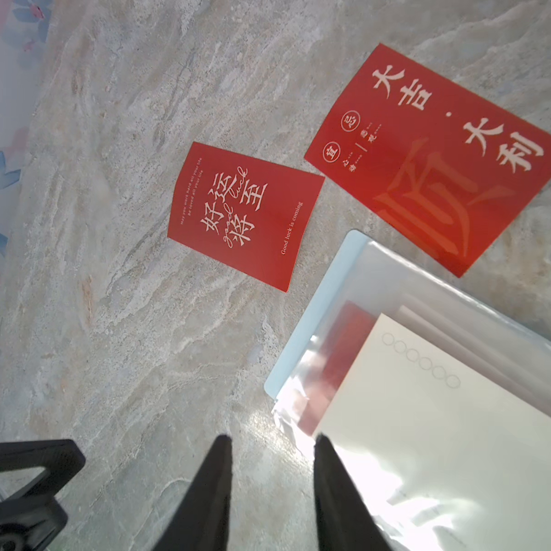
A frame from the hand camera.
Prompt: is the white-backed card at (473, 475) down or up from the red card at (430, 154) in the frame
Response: down

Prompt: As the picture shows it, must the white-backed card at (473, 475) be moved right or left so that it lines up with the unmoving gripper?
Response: left

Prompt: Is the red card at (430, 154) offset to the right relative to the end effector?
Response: yes

